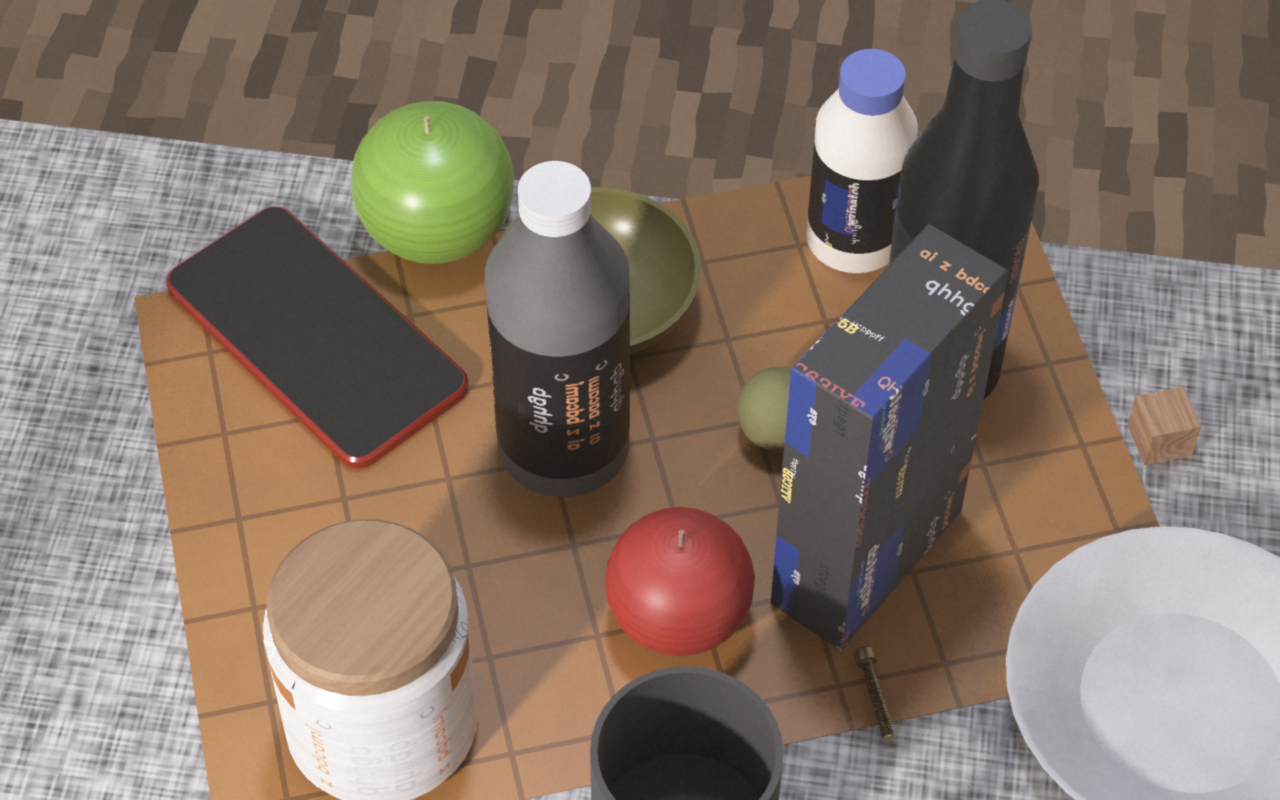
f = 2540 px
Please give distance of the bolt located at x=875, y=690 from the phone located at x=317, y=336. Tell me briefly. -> About 12.7 in, straight-line.
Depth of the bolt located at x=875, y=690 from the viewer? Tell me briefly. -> That's 43.8 in.
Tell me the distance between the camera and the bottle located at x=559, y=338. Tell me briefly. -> 42.5 in or so.
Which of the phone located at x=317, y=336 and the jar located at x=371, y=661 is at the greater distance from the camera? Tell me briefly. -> The phone lies farther out.
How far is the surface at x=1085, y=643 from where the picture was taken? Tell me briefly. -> 44.4 in.
